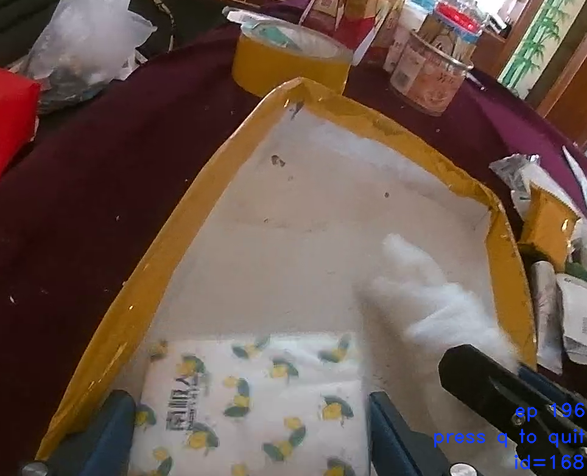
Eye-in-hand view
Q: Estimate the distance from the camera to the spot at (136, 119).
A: That's 9.4 inches.
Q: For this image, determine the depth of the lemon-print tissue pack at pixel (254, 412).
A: Approximately 4.0 inches.
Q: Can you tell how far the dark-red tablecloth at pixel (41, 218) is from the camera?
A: Roughly 6.5 inches from the viewpoint.
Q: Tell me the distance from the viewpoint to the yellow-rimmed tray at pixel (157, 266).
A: That's 4.9 inches.
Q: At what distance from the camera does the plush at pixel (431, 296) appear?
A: 6.6 inches from the camera.
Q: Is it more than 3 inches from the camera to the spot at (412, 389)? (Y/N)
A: Y
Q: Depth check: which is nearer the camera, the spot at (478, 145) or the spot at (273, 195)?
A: The spot at (273, 195) is closest.
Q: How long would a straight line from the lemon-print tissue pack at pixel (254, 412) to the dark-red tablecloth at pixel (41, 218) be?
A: The distance is about 5.9 inches.
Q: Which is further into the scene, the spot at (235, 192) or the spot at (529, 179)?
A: That's the spot at (529, 179).
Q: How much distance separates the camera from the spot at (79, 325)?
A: Depth: 5.4 inches.
